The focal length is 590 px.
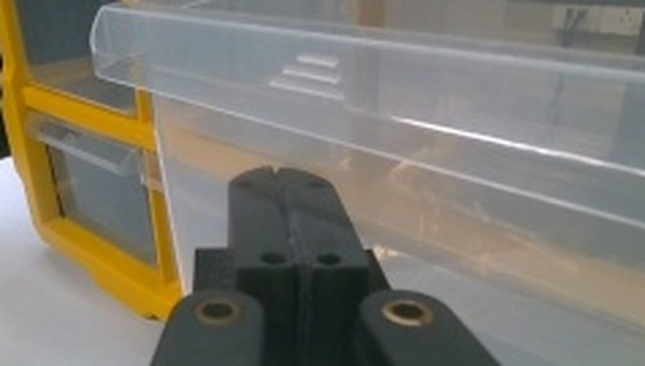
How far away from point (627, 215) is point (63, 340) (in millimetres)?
300

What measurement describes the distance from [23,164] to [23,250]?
69mm

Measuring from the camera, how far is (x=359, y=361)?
0.078 meters

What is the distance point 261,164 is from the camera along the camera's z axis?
13.8cm

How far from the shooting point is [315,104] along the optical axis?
0.110 metres

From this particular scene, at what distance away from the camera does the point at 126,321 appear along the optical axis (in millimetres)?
326

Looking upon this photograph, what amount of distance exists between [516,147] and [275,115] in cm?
4.9

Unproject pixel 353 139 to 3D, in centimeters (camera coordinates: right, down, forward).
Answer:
(0.5, -0.8, 11.0)

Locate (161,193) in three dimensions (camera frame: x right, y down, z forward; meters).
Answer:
(-0.083, 0.006, 0.295)

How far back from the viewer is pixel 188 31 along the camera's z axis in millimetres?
124

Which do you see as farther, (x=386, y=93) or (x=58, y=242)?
(x=58, y=242)

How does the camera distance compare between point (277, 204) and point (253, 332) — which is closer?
point (253, 332)

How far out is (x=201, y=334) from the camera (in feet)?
0.226

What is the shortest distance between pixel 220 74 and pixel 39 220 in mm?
312

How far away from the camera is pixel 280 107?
0.118 m

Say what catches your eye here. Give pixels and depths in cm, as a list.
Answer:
- pulled-out drawer (464, 115): 9.2 cm

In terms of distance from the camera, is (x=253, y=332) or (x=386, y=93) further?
(x=386, y=93)

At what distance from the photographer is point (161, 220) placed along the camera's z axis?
0.995 ft
